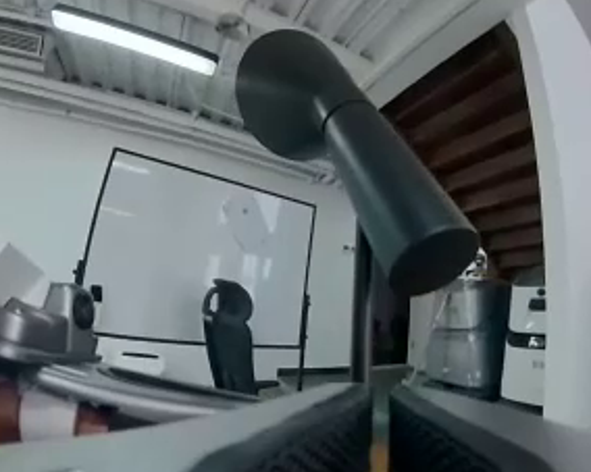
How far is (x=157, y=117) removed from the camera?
9.924 feet

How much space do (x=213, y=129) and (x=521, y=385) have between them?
3366 mm

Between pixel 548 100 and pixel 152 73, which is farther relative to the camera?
pixel 152 73

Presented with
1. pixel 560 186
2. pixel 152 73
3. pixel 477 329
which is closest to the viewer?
pixel 560 186

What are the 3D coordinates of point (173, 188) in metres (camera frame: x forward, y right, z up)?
(1.702, -0.657, 0.251)

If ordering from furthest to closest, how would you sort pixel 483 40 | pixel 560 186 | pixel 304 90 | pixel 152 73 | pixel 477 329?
pixel 152 73 > pixel 477 329 > pixel 483 40 > pixel 560 186 > pixel 304 90

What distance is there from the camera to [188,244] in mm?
1703

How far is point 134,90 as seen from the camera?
3.111m

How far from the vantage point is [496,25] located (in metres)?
1.493

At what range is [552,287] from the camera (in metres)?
0.882

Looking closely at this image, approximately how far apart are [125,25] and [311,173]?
2.379 metres

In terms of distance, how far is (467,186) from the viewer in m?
2.535

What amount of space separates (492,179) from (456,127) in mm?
590

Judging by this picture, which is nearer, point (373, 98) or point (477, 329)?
point (477, 329)

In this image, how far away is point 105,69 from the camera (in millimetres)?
2797

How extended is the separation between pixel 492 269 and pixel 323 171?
7.243 ft

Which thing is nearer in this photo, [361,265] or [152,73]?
[361,265]

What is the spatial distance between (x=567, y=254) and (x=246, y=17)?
2.219 meters

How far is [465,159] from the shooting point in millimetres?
2409

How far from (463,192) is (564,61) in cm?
157.5

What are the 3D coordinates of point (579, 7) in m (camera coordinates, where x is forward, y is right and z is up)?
(2.557, 3.662, 3.246)

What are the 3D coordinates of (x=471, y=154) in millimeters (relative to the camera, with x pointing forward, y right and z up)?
(2289, 1438, 692)

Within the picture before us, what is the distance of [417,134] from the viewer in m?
2.534
